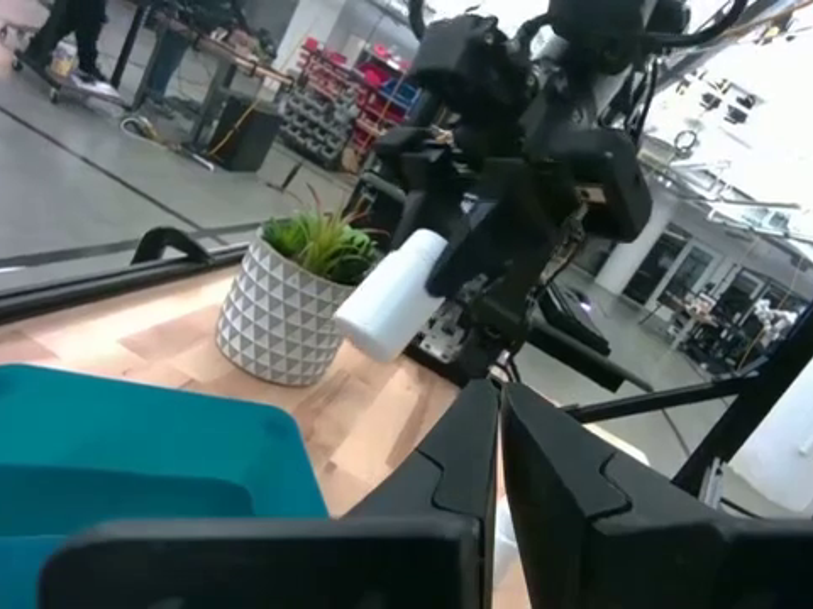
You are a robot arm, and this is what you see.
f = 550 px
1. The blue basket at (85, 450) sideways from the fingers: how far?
Left 25.9 centimeters
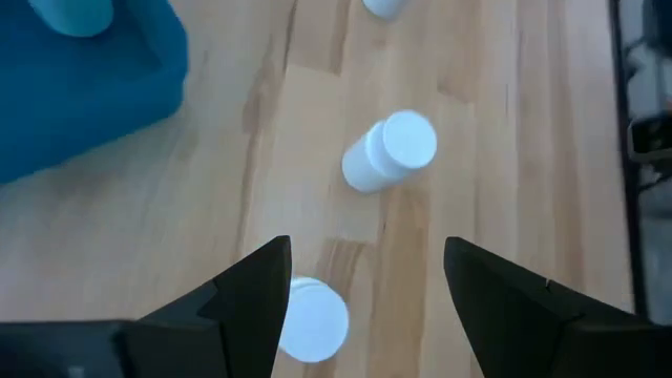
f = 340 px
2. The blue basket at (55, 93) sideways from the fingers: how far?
Left 18.4 centimeters
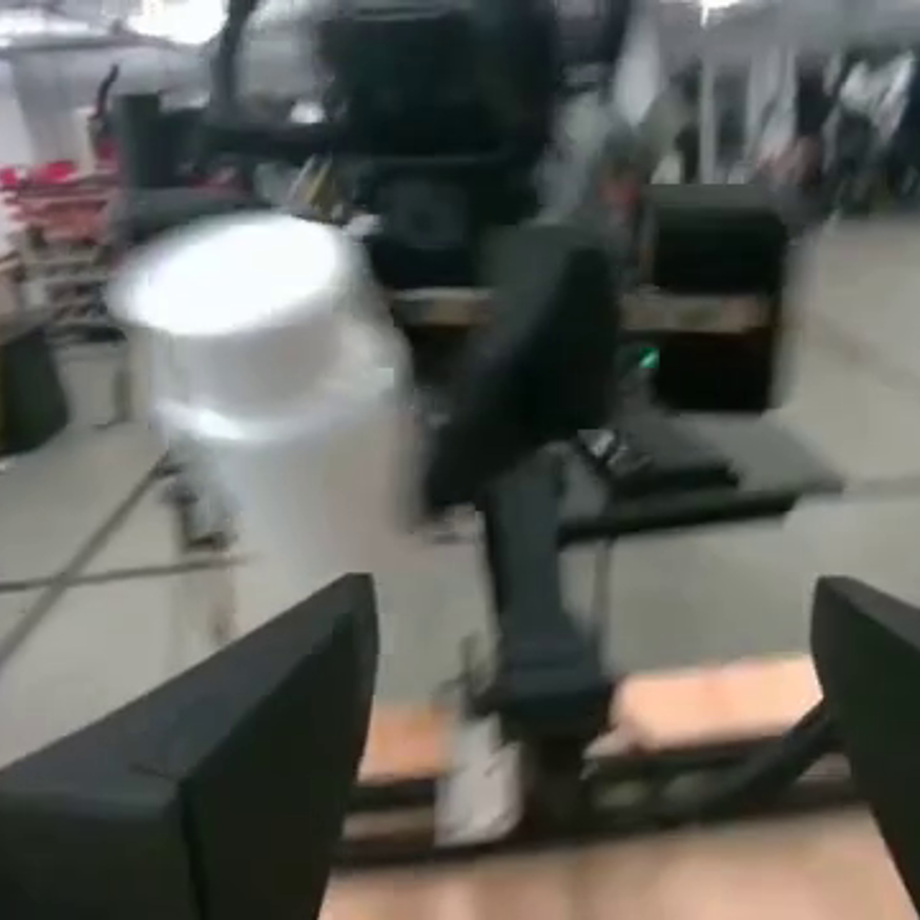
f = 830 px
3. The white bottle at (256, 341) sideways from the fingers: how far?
Left 6.1 centimeters
